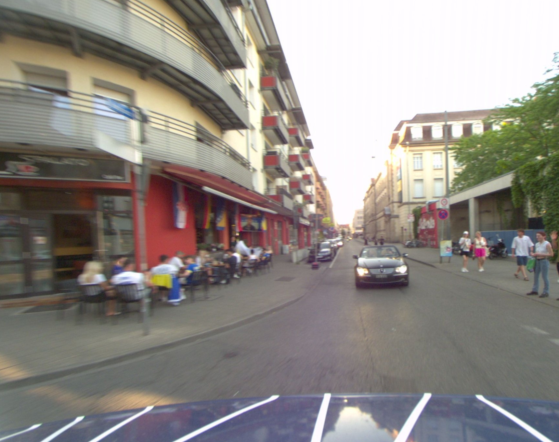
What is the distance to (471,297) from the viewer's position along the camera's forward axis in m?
7.35

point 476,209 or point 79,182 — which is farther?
point 476,209

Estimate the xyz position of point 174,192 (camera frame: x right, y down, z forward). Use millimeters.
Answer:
(-3305, -878, 10495)

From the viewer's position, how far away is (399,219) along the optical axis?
2137 inches

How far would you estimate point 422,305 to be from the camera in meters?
6.66

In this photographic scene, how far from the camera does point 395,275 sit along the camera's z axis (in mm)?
8618

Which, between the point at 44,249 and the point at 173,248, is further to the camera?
the point at 173,248

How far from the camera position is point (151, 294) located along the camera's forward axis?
672 centimetres

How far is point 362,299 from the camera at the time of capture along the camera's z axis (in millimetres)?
7998

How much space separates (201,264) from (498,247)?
15.6 m

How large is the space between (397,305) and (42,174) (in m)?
9.15

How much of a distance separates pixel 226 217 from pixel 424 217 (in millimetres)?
27997

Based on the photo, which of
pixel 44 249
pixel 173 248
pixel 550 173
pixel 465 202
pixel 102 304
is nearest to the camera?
pixel 102 304

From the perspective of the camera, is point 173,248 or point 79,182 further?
point 173,248

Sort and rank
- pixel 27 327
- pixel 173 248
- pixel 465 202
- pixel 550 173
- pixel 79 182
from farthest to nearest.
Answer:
pixel 465 202 > pixel 550 173 > pixel 173 248 > pixel 79 182 > pixel 27 327

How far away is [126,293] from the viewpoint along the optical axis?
6109mm

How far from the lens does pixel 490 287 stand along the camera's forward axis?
28.1ft

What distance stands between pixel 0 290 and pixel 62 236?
6837mm

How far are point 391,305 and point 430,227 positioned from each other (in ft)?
95.0

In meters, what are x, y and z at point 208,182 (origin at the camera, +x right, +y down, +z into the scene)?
(-2.47, -1.38, 11.63)

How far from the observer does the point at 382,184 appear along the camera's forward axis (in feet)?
241

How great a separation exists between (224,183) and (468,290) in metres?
9.37

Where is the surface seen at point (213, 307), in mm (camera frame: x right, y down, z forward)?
(-1653, 2252, 7877)
